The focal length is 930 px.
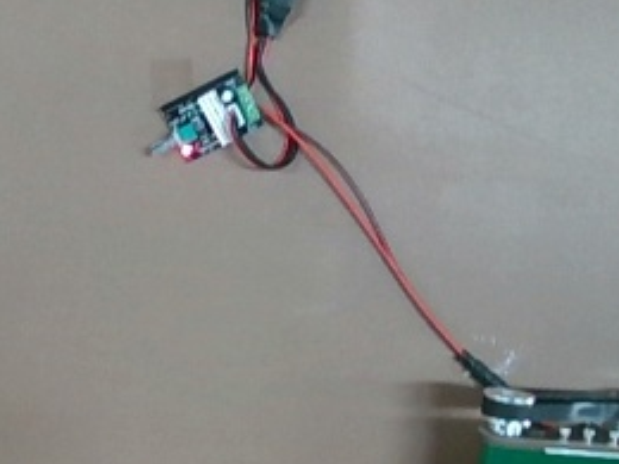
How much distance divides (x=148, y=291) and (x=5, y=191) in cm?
10.0

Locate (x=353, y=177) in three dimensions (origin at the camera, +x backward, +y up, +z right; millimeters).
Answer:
(-548, 31, 24)

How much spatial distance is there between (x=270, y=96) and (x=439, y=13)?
10.7cm

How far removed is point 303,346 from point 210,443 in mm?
81

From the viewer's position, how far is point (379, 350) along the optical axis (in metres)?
0.559

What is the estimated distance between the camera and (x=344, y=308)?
553 mm

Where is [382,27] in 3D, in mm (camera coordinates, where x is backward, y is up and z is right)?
(-543, 115, 39)

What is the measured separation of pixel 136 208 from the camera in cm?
52.7

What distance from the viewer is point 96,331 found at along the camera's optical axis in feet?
1.734

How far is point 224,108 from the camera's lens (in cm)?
52.0

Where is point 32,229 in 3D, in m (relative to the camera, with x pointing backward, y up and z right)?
(-0.518, 0.001, -0.160)

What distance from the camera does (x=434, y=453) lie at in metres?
0.570

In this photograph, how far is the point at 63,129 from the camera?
1.693 feet

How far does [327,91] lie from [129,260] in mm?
149

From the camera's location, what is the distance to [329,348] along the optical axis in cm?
55.3

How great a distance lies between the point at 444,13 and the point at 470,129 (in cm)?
6.8

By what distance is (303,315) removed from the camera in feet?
1.802

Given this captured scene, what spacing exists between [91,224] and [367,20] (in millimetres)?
195
